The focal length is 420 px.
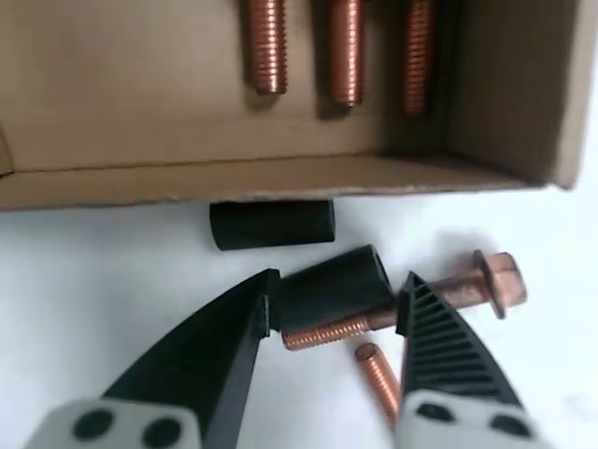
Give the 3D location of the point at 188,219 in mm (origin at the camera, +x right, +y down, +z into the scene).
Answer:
(-38, -2, 135)

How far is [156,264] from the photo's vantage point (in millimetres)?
140

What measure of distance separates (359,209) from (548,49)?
67 mm

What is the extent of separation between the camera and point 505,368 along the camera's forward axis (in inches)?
5.61

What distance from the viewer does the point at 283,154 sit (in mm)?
125

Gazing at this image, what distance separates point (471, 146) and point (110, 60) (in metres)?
0.101

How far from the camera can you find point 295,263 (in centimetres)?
13.6

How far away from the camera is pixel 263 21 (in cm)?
10.6

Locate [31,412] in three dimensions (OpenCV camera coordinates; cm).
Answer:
(-10.9, 7.4, 16.5)

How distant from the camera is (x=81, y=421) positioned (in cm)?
7.1

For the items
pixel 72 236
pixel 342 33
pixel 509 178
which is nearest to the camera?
pixel 509 178

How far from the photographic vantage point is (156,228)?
0.136m

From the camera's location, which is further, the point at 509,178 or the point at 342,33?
the point at 342,33

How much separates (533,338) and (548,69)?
0.319ft

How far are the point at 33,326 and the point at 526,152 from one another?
164 mm

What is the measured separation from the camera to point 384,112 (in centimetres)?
11.9

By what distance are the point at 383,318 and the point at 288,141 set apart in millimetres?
60

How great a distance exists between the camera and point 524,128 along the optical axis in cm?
7.8

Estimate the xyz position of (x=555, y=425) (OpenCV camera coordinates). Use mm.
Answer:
(88, 71, 149)

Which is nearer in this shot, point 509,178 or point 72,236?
point 509,178

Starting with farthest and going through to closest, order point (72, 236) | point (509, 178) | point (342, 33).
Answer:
1. point (72, 236)
2. point (342, 33)
3. point (509, 178)
